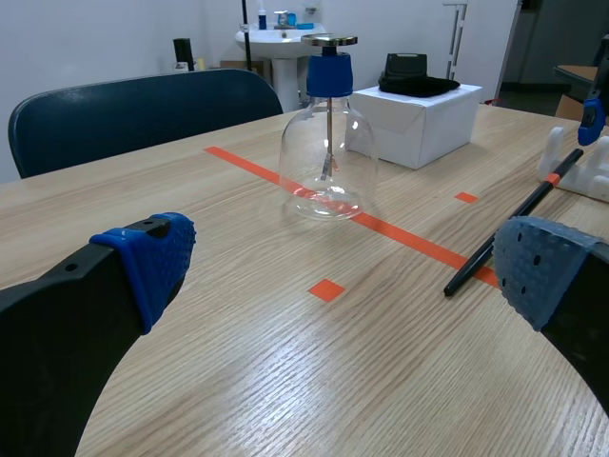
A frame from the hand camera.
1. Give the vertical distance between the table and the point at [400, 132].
Relative to the table, the height of the point at [400, 132] is 43 millimetres.
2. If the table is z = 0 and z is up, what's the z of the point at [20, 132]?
Relative to the table, the height of the point at [20, 132] is 41 millimetres.
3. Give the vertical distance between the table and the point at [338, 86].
Relative to the table, the height of the point at [338, 86] is 116 millimetres.
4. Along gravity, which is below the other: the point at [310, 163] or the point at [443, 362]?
The one that's lower is the point at [443, 362].
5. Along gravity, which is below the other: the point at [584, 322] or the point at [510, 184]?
The one that's lower is the point at [510, 184].
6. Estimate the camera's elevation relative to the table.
The camera is 175 millimetres above the table.
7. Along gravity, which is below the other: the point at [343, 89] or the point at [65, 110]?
The one that's lower is the point at [65, 110].
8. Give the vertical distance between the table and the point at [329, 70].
Relative to the table, the height of the point at [329, 70] is 129 millimetres.
